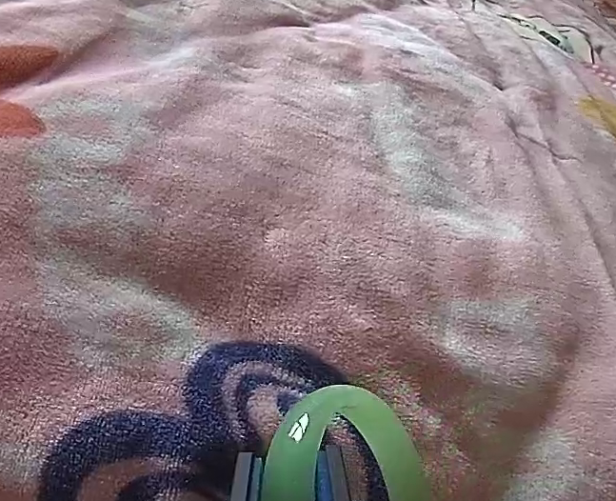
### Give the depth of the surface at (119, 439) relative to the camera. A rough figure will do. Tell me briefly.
The depth is 6 in.

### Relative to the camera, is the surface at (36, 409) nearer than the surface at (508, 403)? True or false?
true

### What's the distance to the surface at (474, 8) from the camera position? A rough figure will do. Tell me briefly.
26 in or so.

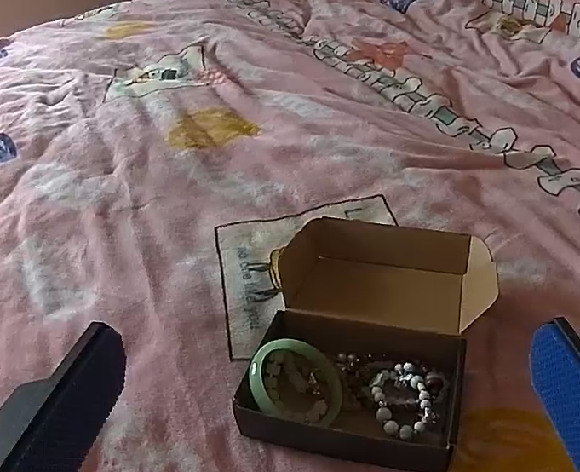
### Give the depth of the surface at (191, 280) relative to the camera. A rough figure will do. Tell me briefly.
The depth is 19 in.

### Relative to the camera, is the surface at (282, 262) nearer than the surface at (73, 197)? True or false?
true

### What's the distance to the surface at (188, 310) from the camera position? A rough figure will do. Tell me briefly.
18 in or so.

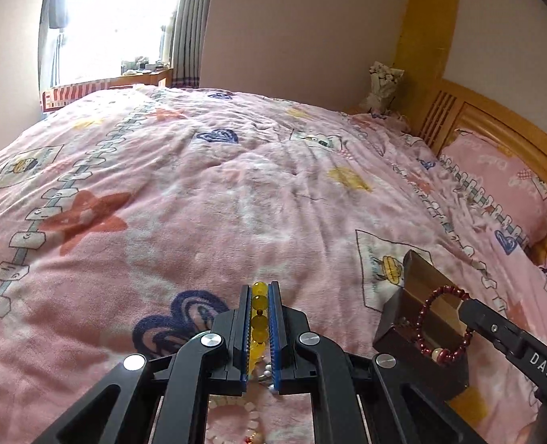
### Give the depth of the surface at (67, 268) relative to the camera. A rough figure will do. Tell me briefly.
The depth is 9 in.

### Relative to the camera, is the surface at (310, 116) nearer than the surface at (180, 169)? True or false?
false

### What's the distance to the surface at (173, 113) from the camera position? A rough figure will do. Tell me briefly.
30 in or so.

